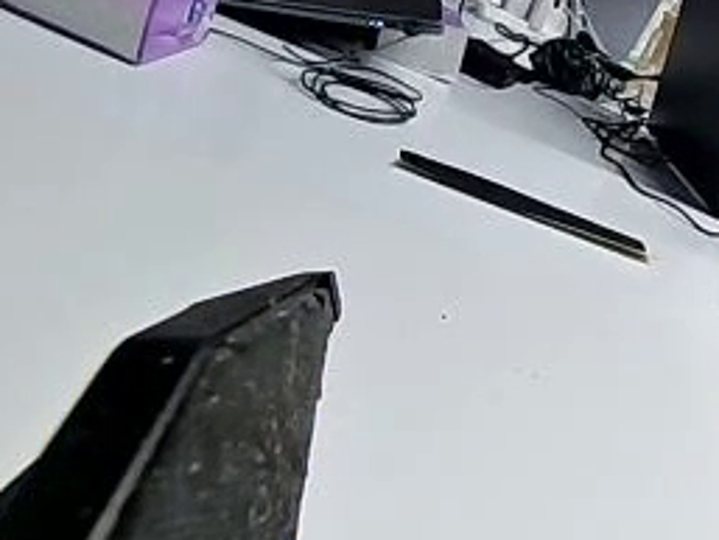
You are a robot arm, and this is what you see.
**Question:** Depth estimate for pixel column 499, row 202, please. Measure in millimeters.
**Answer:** I'd estimate 619 mm.

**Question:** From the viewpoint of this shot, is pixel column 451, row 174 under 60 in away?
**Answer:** yes

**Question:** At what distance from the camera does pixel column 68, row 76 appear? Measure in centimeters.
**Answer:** Around 51.9 cm.

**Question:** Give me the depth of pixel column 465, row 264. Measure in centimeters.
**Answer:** I'd estimate 50.2 cm.

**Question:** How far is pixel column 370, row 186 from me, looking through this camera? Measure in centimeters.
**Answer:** Approximately 55.5 cm.

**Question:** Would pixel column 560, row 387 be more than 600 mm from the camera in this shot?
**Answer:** no

